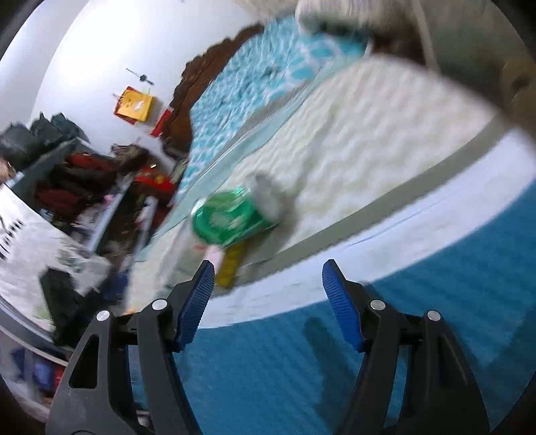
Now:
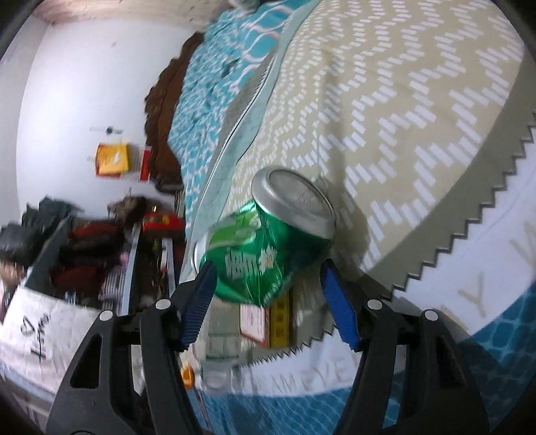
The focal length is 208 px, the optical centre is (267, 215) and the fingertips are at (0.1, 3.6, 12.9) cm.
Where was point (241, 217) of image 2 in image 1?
[230, 195]
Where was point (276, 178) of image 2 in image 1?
[260, 181]
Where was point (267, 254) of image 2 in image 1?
[236, 222]
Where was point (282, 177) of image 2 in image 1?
[260, 182]
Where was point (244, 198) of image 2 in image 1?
[237, 184]
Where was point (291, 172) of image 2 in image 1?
[269, 182]
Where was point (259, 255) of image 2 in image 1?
[231, 220]
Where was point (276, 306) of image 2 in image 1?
[227, 257]
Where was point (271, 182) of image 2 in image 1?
[257, 182]
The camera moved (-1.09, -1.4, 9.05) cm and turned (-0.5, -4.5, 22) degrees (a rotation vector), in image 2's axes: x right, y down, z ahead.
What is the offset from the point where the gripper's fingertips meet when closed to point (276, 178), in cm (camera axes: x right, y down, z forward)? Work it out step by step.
Match in image 1: (260, 181)
Lens distortion: too large to triangulate
Estimated depth ≈ 11.9 cm
Right of the camera = (x − centre x) × depth ÷ focal length = (276 − 267) × 11.9 ÷ 208 = 0.5 cm
Down from the camera = (y − centre y) × depth ÷ focal length = (178 − 215) × 11.9 ÷ 208 = -2.1 cm
From the fingertips = (right, down, depth) − fingertips = (0.5, -2.1, 11.9) − (0.1, 3.6, 12.9) = (0.4, -5.7, -1.0) cm
If I closed now, would that point be between the fingertips? no
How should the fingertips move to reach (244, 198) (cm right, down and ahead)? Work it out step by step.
Match in image 1: (237, 184)
Lens distortion: small
With the camera's turn undone = (237, 184) rotated by (0.5, 4.5, -22) degrees = (243, 193)
Disparity in y = 193 − 198 = -5 px, too small to triangulate
Estimated depth ≈ 28.9 cm
Right of the camera = (x − centre x) × depth ÷ focal length = (244 − 267) × 28.9 ÷ 208 = -3.2 cm
Down from the camera = (y − centre y) × depth ÷ focal length = (198 − 215) × 28.9 ÷ 208 = -2.4 cm
From the fingertips = (right, down, depth) − fingertips = (-3.2, -2.4, 28.9) − (0.1, 3.6, 12.9) = (-3.3, -6.0, 16.0) cm
If I closed now, would that point be between the fingertips? no
